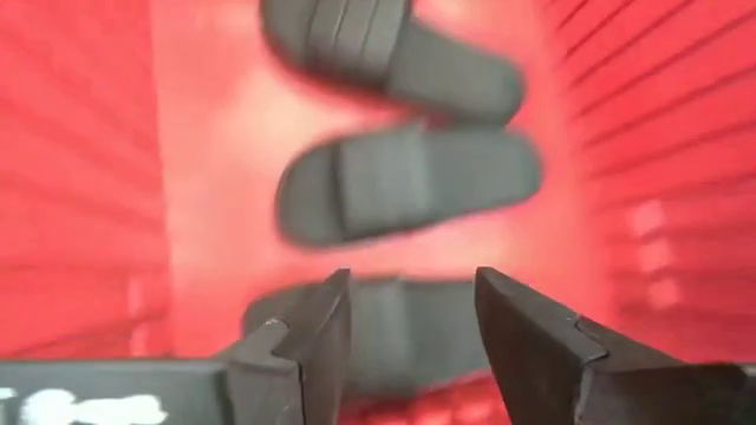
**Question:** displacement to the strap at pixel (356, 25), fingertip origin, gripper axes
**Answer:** Left by 3.0 cm, up by 9.0 cm and forward by 24.1 cm.

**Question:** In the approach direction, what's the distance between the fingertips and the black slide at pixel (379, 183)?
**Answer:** 18.0 cm.

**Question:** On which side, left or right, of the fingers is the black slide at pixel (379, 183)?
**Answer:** Left.

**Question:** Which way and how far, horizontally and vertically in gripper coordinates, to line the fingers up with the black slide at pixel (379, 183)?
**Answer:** Left by 1.1 cm and down by 2.3 cm.

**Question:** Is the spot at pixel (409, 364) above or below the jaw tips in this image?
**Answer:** Below.

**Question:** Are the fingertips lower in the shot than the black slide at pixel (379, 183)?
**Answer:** Yes.

